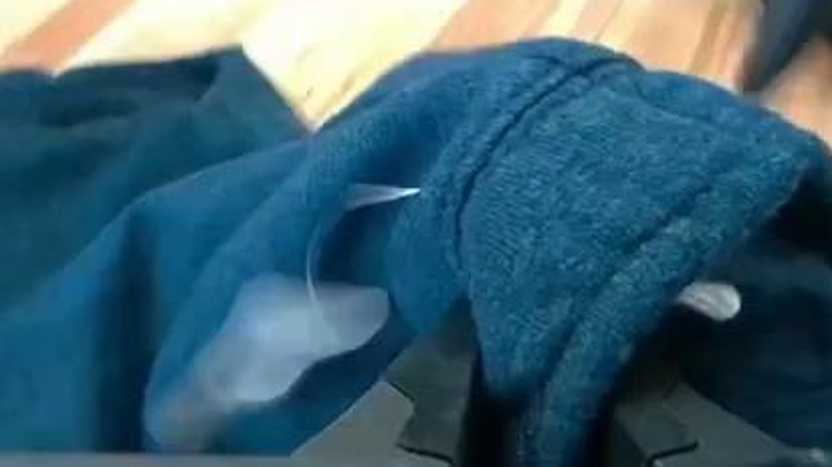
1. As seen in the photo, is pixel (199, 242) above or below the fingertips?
above
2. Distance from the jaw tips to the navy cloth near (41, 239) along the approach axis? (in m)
0.105
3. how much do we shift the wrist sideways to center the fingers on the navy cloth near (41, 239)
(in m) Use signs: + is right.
-0.150
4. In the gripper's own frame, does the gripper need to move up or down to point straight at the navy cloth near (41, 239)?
down
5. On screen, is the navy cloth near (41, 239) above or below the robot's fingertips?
above
